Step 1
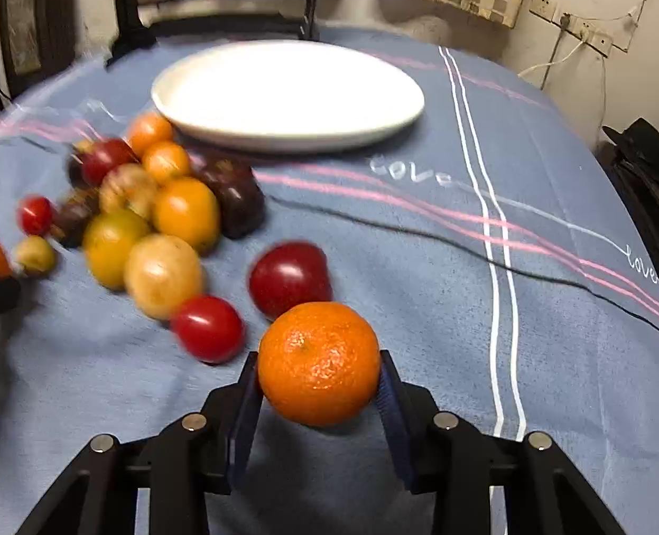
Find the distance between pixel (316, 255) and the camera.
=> It's 13.9 cm away.
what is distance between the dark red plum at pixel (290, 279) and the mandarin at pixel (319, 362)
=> 4.2 cm
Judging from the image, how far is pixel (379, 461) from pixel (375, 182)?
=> It comes to 16.6 cm.
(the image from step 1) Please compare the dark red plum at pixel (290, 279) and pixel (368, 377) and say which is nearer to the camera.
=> Looks like pixel (368, 377).
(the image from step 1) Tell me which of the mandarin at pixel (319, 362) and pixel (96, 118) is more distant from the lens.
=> Pixel (96, 118) is the farther one.
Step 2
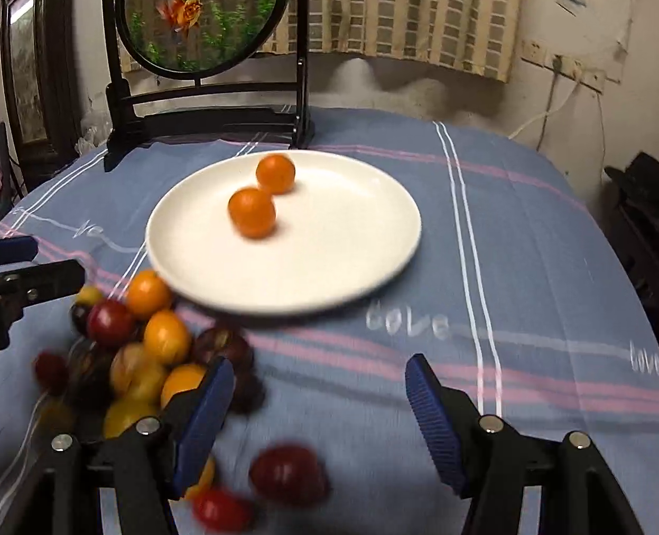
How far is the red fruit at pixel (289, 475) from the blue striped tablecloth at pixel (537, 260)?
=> Just about 29.1 cm.
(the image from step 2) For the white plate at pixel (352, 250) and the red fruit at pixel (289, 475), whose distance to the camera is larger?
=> The white plate is the more distant one.
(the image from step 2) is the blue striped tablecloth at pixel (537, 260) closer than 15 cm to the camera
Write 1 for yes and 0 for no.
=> 0
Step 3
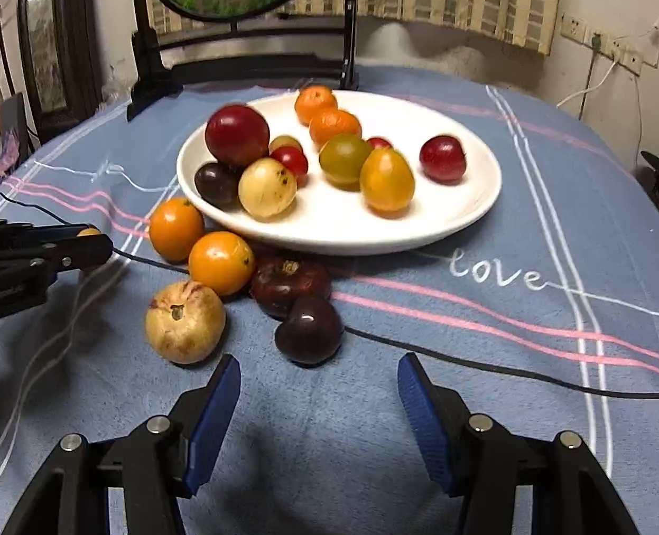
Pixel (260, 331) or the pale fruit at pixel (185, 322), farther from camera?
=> That's pixel (260, 331).
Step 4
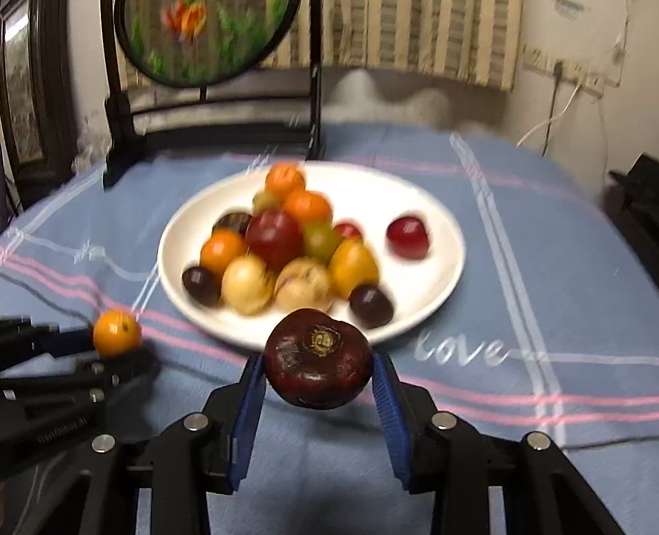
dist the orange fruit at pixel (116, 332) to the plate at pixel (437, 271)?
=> My estimate is 23.1 cm.
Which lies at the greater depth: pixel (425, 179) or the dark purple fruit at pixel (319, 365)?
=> Pixel (425, 179).
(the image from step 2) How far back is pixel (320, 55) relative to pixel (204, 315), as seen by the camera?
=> Around 68.0 cm, I think.
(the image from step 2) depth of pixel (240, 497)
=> It's about 14.1 cm away.
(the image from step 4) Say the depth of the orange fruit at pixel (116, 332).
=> Roughly 16.0 cm from the viewpoint.
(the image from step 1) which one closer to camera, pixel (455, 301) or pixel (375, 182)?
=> Pixel (455, 301) is nearer.
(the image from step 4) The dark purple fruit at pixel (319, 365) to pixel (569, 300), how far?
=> approx 24.5 cm
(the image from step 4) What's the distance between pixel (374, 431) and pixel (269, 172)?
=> 27.6 cm or so.
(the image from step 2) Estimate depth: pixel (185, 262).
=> The camera is 26.7 cm from pixel (185, 262).
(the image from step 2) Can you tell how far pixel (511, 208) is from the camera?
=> I'd say 34.3 cm.
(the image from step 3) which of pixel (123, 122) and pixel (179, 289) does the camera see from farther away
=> The more distant is pixel (123, 122).
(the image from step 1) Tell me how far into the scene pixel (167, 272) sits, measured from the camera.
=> I'd say 12.6 cm.
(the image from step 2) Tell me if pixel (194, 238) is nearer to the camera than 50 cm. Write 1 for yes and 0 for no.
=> 1
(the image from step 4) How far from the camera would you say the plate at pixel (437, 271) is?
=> The depth is 24.7 cm.
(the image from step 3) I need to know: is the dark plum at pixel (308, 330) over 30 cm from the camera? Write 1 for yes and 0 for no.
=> 0
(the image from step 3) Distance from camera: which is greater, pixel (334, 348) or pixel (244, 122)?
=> Probably pixel (244, 122).
